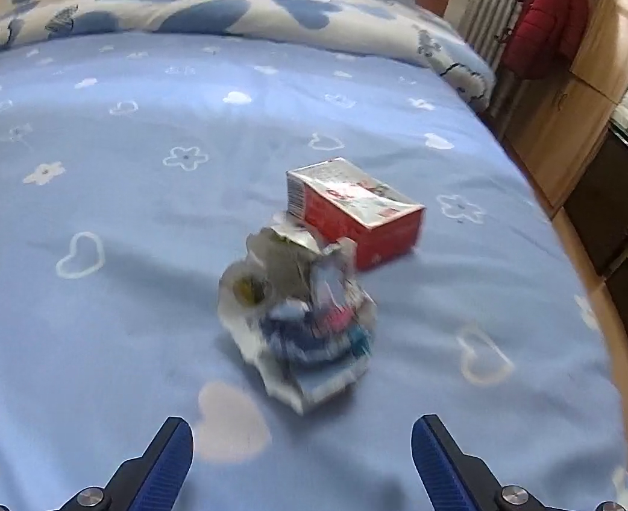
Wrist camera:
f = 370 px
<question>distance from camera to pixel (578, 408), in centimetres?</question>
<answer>15.5</answer>
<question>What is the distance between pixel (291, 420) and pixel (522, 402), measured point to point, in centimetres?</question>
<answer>11.2</answer>
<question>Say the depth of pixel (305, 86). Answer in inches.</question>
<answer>17.7</answer>
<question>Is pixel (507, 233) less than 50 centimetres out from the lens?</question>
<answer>Yes.</answer>
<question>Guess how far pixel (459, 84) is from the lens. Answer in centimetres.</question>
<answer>71.7</answer>
